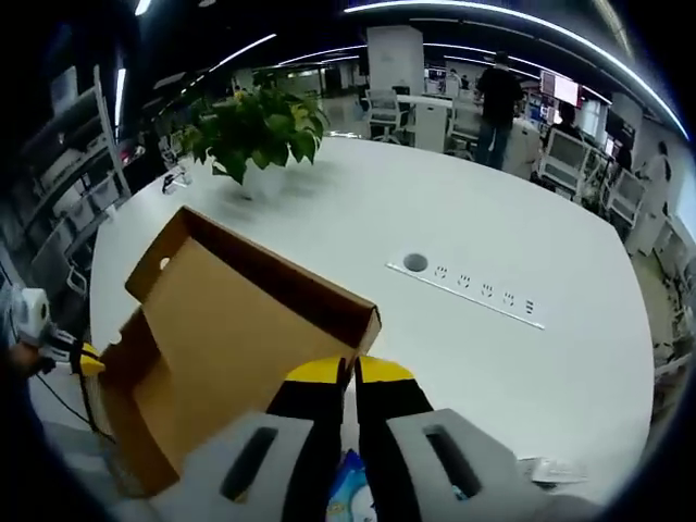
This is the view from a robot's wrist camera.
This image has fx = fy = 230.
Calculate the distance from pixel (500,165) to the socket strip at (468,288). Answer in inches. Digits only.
103.9
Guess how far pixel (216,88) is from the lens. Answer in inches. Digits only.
158.9
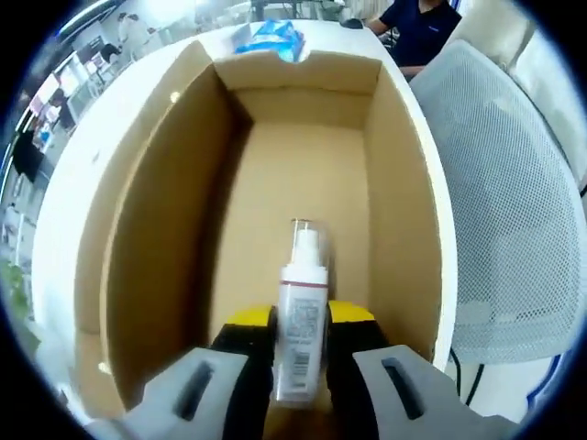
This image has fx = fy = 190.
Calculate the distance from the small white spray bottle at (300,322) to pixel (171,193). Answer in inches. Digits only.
4.5
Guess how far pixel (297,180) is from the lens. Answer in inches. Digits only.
6.8
